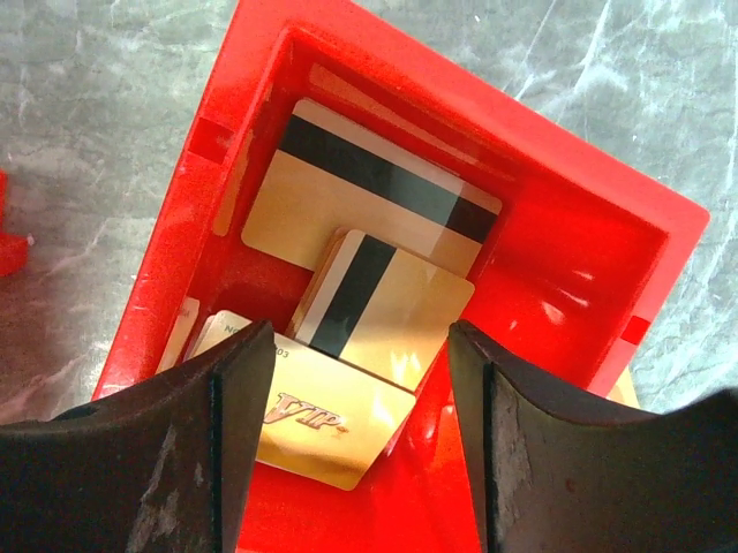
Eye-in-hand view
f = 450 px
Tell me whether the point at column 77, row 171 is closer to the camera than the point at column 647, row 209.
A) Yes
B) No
B
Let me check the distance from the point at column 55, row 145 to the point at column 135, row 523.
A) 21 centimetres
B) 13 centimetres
B
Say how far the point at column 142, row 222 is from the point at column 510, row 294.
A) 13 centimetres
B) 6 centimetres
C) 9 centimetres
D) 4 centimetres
A
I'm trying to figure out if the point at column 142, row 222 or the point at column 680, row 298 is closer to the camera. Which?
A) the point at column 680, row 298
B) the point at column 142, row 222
B
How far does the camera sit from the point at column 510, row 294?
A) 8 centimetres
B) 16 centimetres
B
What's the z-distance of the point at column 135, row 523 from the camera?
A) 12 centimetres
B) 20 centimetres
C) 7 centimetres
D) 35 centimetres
C
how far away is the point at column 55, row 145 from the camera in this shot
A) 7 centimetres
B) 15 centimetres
B
